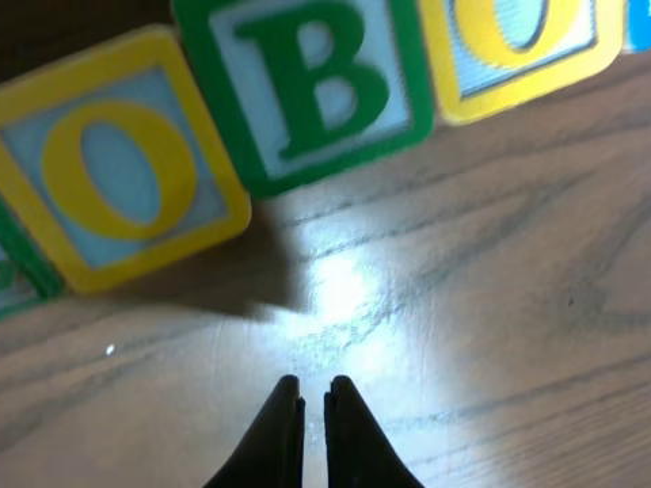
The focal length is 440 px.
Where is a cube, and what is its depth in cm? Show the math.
Position in the image: (92, 140)
Endpoints: (56, 64), (150, 270)
Size in the image = √((150 − 56)² + (270 − 64)²) = 226 px
True size ≈ 3.0 cm
Distance from the camera = focal length × true size / size in the image = 440 × 3.0 / 226 = 5.8 cm
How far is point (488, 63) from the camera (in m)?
0.06
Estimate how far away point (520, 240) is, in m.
0.12
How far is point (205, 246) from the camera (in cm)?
6.7
